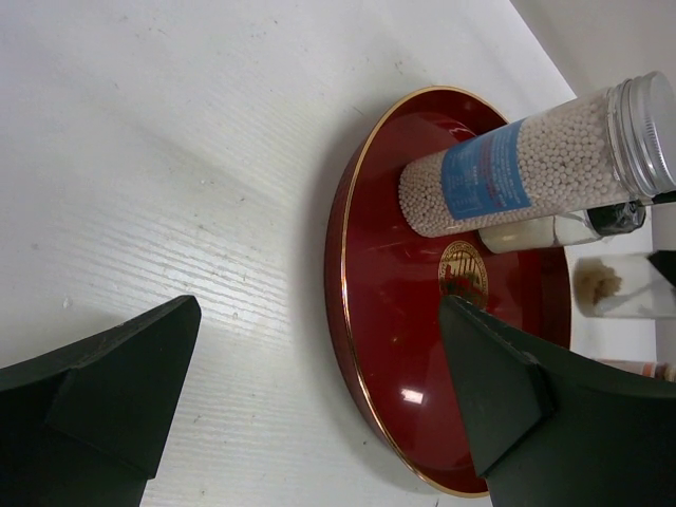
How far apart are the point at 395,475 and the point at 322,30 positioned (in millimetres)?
295

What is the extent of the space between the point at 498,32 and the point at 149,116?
0.397 m

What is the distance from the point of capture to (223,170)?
0.695 feet

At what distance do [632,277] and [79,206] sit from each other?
0.443 m

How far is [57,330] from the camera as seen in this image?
0.159 m

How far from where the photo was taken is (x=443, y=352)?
0.999 ft

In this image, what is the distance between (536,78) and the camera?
0.480m

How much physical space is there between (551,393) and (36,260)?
0.176 metres

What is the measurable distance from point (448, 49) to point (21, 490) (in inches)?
15.86

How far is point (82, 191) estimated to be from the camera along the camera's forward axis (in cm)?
17.0

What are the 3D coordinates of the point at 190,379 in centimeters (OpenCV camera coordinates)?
(-6.4, 5.6, 19.0)

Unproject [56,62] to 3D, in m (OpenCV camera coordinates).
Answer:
(-0.113, -0.081, 0.169)

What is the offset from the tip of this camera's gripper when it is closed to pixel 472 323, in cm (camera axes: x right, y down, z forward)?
(4.4, 0.1, -3.6)

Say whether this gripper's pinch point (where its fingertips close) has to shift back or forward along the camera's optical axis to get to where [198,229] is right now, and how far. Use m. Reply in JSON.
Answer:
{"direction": "forward", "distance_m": 0.050}

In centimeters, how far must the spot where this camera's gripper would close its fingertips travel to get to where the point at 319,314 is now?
9.3

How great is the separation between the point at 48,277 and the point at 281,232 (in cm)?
11.2

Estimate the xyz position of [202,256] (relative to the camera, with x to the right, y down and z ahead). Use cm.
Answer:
(-6.2, -0.2, 20.0)

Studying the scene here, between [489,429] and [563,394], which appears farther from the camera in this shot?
[489,429]

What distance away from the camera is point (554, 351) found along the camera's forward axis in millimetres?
90

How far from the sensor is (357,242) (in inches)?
10.25

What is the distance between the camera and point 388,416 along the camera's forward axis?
0.261 m

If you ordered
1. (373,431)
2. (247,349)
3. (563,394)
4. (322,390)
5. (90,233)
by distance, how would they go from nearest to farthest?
1. (563,394)
2. (90,233)
3. (247,349)
4. (322,390)
5. (373,431)

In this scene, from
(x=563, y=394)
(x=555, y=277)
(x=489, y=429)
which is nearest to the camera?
(x=563, y=394)

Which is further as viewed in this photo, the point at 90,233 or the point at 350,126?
the point at 350,126

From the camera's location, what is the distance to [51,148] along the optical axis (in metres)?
0.164

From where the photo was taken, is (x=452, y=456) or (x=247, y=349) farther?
(x=452, y=456)

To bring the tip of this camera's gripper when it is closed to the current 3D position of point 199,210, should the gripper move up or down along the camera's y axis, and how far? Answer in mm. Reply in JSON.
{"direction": "up", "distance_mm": 40}
